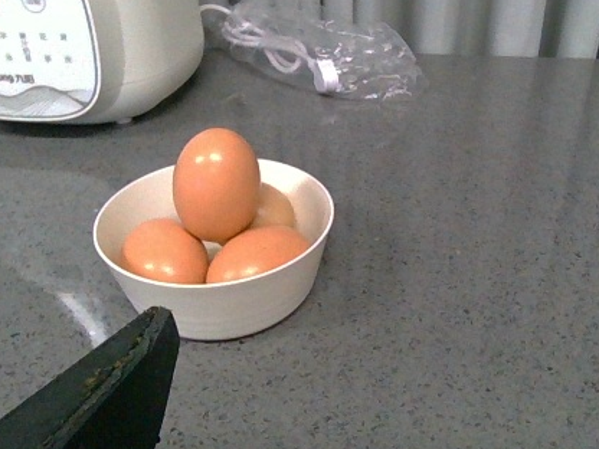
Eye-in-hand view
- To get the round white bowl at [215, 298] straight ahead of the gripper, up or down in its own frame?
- down
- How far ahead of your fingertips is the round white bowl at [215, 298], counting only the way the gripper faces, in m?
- 0.117 m
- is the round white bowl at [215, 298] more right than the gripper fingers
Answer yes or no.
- no
